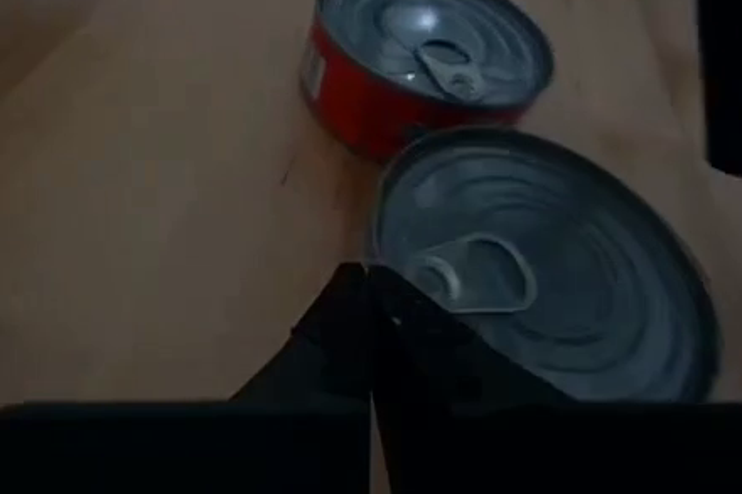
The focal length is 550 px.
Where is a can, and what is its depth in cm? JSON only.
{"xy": [427, 59], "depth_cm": 17.2}
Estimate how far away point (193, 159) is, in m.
0.17
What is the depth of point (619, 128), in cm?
22.9
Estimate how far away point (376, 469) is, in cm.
12.2
